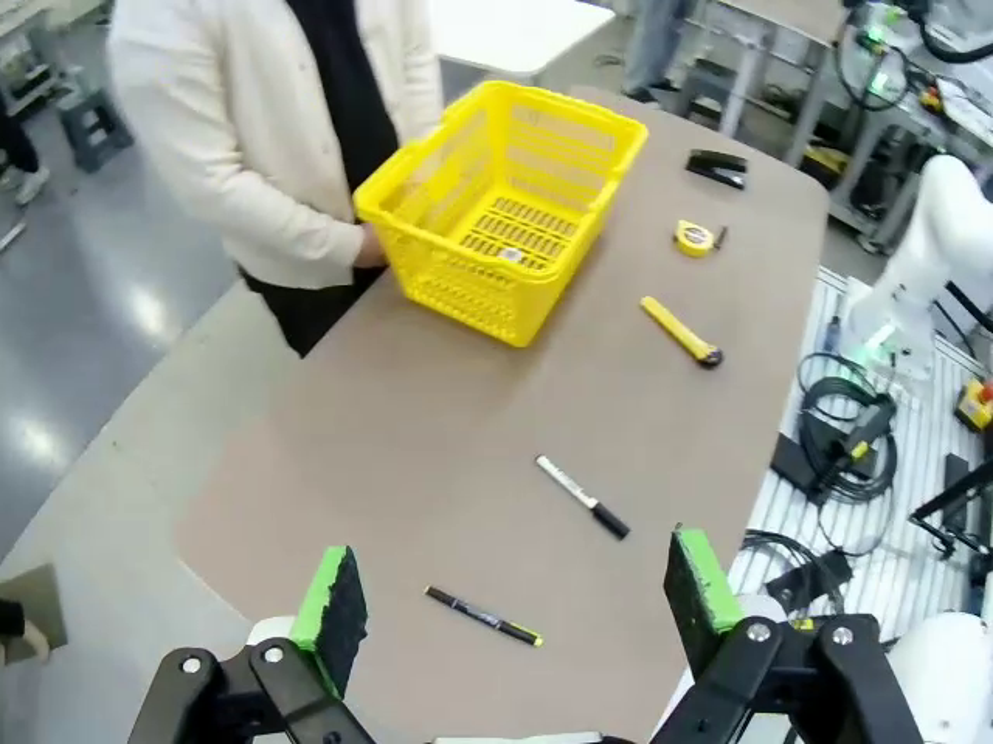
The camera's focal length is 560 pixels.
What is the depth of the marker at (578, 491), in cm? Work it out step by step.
True size ≈ 13.8 cm
Edges: (539, 456), (625, 535)
Apparent size = √((625 − 539)² + (535 − 456)²) = 117 px
Distance from the camera = focal length × true size ÷ apparent size = 560 × 13.8 ÷ 117 = 66.1 cm
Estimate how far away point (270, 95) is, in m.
0.596
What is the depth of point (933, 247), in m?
0.719
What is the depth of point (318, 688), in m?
0.093
